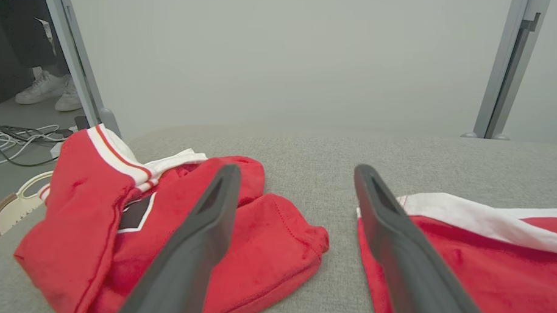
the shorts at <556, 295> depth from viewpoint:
16 cm
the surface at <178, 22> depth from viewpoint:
69 cm
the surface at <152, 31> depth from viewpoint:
72 cm
